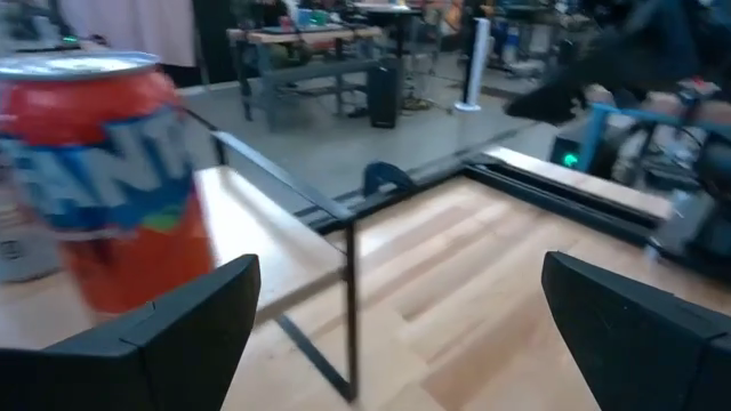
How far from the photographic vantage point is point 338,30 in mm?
3494

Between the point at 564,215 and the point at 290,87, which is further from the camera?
the point at 290,87

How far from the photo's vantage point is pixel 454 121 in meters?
3.847

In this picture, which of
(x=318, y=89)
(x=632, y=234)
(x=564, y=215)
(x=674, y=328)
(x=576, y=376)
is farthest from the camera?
(x=318, y=89)

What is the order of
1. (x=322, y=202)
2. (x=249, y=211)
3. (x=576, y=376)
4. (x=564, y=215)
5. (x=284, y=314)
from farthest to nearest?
(x=564, y=215)
(x=284, y=314)
(x=576, y=376)
(x=249, y=211)
(x=322, y=202)

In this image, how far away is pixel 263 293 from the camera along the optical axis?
0.207m

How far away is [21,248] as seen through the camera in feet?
0.659

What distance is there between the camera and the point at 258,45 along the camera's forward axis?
334.1 cm

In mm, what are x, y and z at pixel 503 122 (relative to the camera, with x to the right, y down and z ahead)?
(1392, -883, 3797)

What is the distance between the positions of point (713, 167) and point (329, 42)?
3.737 metres

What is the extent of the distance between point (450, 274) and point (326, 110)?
3.948 m

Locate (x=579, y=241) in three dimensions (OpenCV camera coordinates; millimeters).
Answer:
(292, 46, 507)

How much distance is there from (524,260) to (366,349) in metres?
0.245

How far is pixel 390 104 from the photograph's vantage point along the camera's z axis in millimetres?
3648

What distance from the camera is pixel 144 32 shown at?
10.818ft

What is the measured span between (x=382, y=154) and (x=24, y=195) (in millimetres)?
2951

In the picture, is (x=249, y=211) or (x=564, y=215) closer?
(x=249, y=211)

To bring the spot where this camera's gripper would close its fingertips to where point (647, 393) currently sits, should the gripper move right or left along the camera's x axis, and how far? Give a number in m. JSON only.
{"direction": "right", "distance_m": 0.045}

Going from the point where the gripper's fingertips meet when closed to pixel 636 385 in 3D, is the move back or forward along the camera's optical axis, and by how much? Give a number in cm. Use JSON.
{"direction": "back", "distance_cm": 3.6}

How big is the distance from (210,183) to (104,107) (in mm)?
200

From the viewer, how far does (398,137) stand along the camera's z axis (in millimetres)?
3424

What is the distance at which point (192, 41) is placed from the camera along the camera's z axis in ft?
11.620

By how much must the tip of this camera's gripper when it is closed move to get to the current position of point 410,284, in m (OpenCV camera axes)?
(0.040, 0.070, 0.323)

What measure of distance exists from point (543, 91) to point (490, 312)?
22.7 centimetres

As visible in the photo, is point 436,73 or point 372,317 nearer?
point 372,317

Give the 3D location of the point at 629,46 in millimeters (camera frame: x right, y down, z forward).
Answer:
(181, -112, 252)

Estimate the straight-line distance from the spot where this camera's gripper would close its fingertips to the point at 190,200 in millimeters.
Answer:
114
